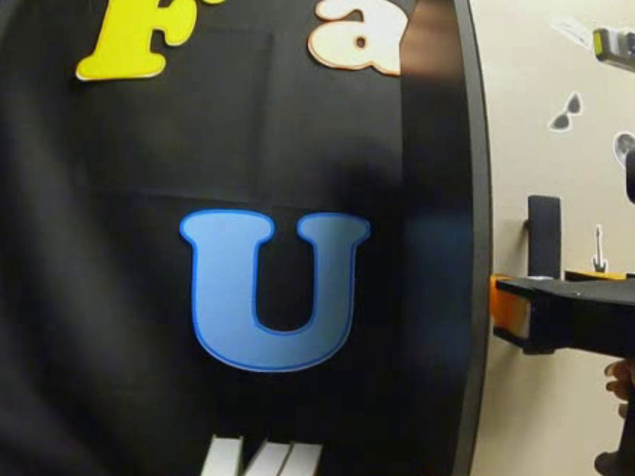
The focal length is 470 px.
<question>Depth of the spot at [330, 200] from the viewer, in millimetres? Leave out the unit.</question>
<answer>857</answer>
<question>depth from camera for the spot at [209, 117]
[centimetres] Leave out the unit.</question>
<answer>83.4</answer>
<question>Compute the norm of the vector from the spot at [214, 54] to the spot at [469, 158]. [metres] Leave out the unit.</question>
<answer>0.655</answer>
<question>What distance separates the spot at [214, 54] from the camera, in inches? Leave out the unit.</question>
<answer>33.7</answer>
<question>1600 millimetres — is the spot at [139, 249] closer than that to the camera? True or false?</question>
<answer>True</answer>
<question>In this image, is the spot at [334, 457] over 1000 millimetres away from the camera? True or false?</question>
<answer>False</answer>
